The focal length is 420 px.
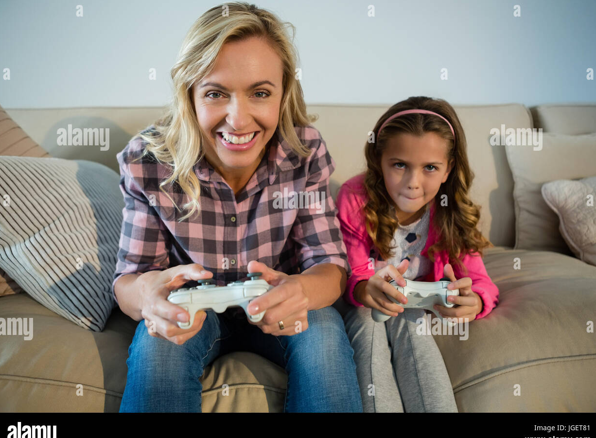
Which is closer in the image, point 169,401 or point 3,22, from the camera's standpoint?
point 169,401

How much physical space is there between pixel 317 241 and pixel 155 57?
1.08 metres

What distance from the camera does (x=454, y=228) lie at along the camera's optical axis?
112cm

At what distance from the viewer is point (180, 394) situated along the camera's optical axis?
2.53 feet

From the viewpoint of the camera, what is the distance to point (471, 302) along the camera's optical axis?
0.91m

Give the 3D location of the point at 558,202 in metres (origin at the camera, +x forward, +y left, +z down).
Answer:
(1.33, -0.82, -0.05)

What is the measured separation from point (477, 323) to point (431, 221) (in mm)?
296

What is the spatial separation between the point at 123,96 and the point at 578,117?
5.66 feet

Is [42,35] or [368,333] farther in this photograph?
[42,35]

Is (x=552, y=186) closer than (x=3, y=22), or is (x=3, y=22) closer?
(x=552, y=186)

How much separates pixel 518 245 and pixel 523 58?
0.80m

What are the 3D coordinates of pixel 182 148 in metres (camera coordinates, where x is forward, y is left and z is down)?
(0.91, 0.25, -0.15)

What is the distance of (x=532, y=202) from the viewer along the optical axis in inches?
55.8

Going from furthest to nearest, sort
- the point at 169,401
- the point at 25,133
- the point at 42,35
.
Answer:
1. the point at 42,35
2. the point at 25,133
3. the point at 169,401

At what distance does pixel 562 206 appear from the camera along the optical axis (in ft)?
4.36

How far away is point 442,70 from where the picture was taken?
1694 millimetres

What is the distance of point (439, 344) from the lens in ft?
3.25

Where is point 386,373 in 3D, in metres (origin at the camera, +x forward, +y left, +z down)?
(0.92, -0.19, 0.34)

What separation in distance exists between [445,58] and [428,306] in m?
1.15

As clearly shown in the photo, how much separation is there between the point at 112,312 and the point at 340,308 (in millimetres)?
602

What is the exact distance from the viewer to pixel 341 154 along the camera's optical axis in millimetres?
1435

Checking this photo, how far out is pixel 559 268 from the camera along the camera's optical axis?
3.99ft

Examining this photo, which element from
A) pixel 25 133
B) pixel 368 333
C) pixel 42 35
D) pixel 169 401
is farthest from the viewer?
pixel 42 35
